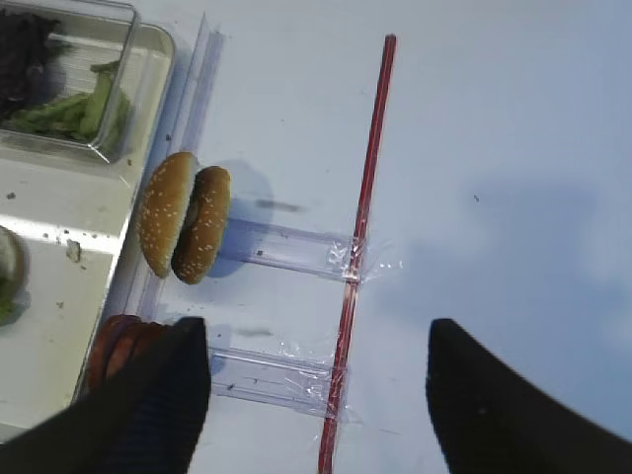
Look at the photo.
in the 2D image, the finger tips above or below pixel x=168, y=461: above
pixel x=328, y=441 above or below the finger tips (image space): below
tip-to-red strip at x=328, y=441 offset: right by 0.9 cm, down by 22.5 cm, forward by 19.0 cm
